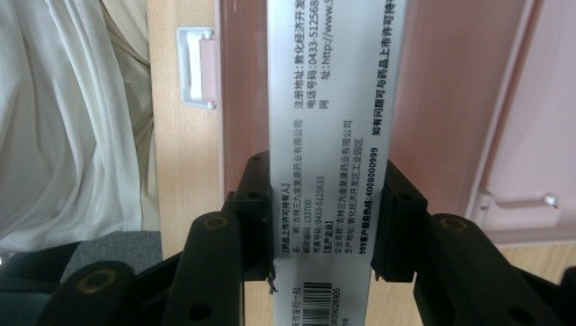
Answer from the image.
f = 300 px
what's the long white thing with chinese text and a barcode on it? it looks like a medicine carton.
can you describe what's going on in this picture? a black gripper has a white printed package between its fingers, above an open pink container on a light wooden surface. some pale cream fabric is bunched up on the left, with a patch of grey material below it.
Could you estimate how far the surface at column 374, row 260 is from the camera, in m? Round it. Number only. 0.09
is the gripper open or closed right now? it's closed on the white package, with a finger on each side of it.
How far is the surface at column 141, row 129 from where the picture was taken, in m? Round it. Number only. 0.35
